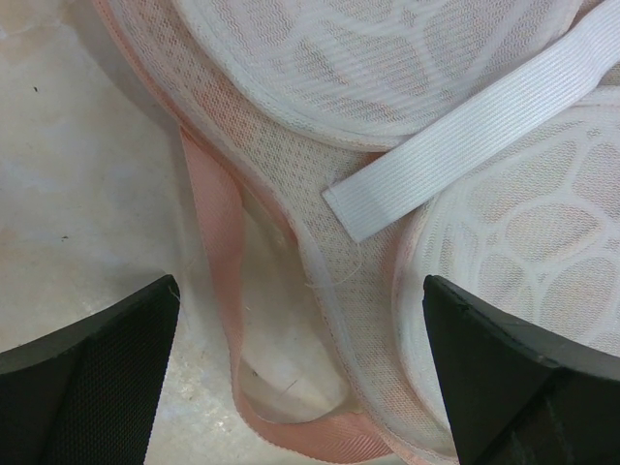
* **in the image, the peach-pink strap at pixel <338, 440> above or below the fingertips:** below
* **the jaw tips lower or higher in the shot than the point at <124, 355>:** higher
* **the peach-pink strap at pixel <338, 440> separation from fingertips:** 3 in
